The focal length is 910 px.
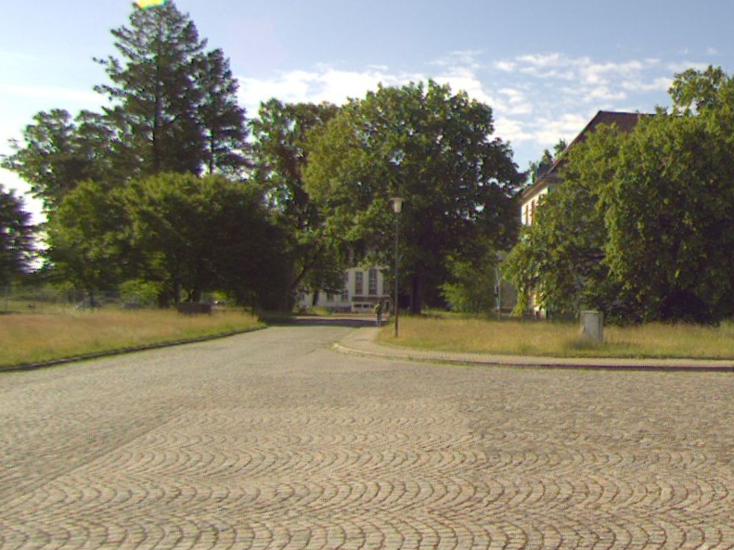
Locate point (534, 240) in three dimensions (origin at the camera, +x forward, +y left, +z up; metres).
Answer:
(42.70, -7.82, 1.57)

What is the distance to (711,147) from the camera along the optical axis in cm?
3927

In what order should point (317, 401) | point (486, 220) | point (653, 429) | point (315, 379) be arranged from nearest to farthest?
point (653, 429) < point (317, 401) < point (315, 379) < point (486, 220)

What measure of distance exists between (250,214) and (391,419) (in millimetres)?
63983

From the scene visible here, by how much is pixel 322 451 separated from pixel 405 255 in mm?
62490

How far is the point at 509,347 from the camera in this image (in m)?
26.2

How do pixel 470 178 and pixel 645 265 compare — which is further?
pixel 470 178

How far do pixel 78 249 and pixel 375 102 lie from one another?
2583 centimetres

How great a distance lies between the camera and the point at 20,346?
25.7 meters

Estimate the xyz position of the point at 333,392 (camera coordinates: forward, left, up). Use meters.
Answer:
(14.61, 0.46, -1.76)

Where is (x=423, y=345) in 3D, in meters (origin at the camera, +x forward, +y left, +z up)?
(28.97, -1.81, -2.13)

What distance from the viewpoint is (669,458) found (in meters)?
8.40

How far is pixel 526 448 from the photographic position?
9010 mm

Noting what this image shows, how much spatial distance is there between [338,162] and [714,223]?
132ft

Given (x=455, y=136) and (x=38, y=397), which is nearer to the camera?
(x=38, y=397)

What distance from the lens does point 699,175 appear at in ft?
128

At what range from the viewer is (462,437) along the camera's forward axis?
980 centimetres

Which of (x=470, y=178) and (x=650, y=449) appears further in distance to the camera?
(x=470, y=178)

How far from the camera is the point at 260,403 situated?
13.5 m

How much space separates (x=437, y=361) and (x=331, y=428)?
39.0ft

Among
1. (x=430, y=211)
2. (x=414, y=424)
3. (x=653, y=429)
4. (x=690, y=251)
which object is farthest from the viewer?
(x=430, y=211)

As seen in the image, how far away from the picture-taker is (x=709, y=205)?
37.9 metres

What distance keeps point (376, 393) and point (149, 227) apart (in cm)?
5938
